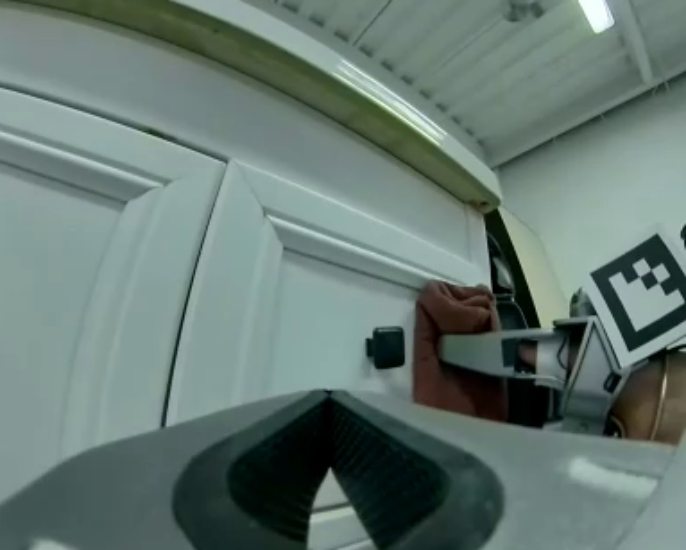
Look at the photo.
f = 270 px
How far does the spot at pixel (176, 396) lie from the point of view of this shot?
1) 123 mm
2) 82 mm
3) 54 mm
1)
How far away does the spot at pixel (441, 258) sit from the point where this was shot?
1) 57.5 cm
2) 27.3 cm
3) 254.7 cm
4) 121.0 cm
2)
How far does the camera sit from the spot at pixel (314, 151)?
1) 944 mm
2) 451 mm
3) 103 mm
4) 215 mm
4)
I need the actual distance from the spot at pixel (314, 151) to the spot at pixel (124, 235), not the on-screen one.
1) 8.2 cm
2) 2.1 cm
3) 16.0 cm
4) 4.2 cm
3)
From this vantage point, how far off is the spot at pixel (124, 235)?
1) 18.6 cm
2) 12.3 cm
2)
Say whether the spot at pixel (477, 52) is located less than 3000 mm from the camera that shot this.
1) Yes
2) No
1)
